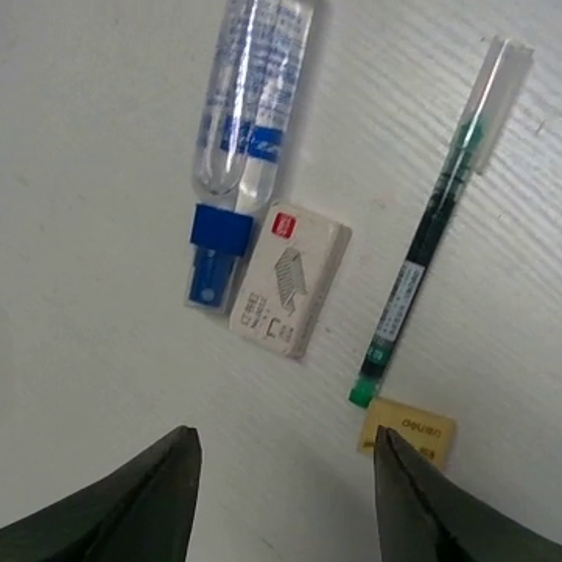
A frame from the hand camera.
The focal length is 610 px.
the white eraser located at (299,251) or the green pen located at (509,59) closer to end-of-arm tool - the white eraser
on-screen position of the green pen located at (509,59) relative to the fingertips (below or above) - above
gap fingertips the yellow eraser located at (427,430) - 4 inches
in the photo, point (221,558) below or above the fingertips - below
